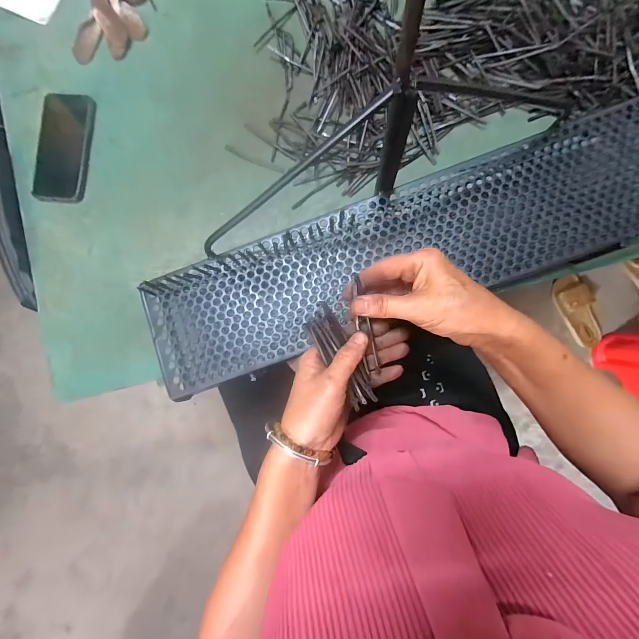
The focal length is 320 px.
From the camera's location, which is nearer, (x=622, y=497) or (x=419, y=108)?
(x=622, y=497)

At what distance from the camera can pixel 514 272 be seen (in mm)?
341

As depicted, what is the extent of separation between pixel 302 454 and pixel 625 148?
1.508 ft

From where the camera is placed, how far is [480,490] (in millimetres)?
229

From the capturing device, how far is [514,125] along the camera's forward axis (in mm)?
442

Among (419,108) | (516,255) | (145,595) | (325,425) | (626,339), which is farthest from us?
(145,595)

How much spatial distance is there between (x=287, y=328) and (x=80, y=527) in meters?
1.34

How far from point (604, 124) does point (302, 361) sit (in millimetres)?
417

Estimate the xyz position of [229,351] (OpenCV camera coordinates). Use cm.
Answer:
(-10.1, 3.6, 35.4)

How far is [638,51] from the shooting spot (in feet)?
1.37

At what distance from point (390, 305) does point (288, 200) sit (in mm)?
260

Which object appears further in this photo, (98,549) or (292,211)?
(98,549)

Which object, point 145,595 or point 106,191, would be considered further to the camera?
point 145,595

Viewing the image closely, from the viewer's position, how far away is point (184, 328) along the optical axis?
1.186 ft

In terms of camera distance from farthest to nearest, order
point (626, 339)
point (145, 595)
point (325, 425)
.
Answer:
point (145, 595), point (626, 339), point (325, 425)

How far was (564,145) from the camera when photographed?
13.73 inches

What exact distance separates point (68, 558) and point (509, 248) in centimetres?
162.8

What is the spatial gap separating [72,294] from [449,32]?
0.66 meters

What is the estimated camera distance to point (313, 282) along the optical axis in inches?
14.07

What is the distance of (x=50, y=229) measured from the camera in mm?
482

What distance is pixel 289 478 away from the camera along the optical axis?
0.28 meters

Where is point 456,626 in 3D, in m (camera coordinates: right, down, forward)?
(0.071, 0.160, 0.165)

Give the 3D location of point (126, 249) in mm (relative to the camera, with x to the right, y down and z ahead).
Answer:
(-282, -102, 463)
